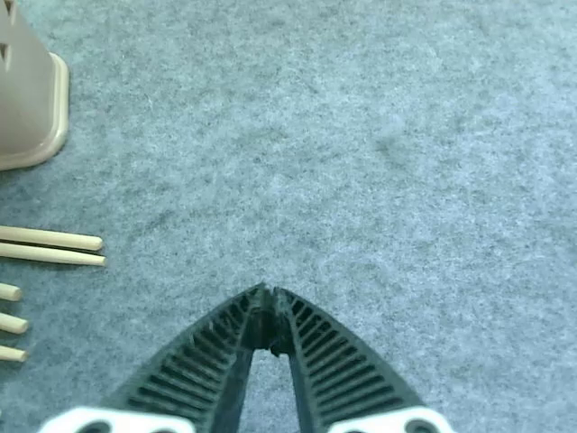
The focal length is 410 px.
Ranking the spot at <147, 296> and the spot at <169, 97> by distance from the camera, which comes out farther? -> the spot at <169, 97>
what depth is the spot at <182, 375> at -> around 8.7 centimetres
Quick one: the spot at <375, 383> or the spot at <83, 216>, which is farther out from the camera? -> the spot at <83, 216>
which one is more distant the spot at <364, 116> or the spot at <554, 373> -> the spot at <364, 116>
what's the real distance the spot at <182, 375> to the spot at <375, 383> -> around 4.1 centimetres
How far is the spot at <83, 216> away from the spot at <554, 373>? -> around 20.8 centimetres
